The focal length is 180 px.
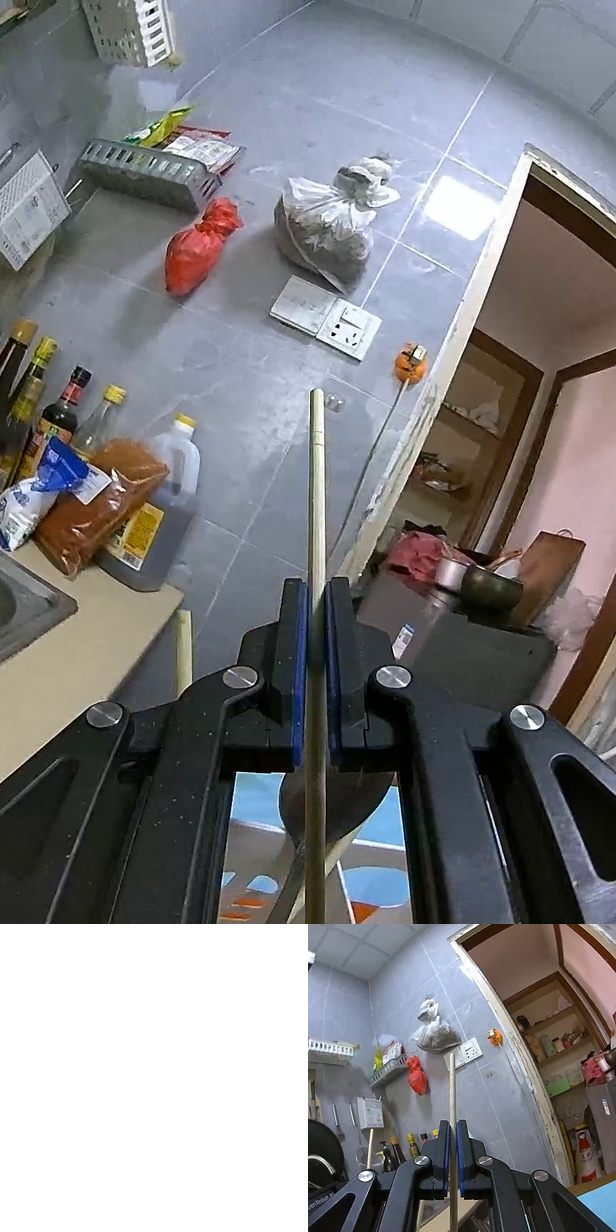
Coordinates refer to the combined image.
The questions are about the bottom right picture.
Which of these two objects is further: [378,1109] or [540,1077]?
[378,1109]

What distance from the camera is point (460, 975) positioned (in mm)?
809

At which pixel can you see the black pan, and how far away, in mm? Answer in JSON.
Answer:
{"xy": [308, 1145], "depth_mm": 456}

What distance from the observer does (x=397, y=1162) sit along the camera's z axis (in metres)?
0.657

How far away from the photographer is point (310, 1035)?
677 mm

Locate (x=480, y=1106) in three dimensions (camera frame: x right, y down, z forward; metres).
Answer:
(0.077, 0.116, 0.724)

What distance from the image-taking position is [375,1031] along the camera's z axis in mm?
1120

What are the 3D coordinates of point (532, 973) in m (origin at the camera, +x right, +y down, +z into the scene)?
(0.877, -1.254, 1.788)

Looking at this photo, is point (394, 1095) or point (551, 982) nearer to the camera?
point (394, 1095)

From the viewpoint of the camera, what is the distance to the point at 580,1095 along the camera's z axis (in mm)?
1551

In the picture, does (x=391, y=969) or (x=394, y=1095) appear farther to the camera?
(x=391, y=969)

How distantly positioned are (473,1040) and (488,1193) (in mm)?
717

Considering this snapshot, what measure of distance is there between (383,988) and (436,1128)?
3.484 ft

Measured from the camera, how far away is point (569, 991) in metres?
1.587

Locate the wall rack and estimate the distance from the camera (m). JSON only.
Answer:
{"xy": [330, 1052], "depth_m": 0.655}

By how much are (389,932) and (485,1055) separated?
117.7cm

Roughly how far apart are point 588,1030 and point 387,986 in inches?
78.41

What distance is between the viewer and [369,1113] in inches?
30.48

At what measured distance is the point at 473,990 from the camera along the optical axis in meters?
0.772
